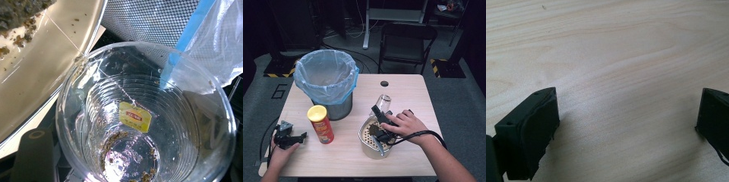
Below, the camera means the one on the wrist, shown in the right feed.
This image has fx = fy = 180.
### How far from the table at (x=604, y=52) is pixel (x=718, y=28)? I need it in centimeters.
9.8 centimeters

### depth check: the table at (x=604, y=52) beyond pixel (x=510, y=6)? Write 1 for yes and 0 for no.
0

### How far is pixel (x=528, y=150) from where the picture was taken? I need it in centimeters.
6.6 centimeters

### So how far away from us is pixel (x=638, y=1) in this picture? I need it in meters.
0.160 meters

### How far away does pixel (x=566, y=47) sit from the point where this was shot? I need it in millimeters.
137 millimeters

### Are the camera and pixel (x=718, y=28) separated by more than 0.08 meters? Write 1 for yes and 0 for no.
1

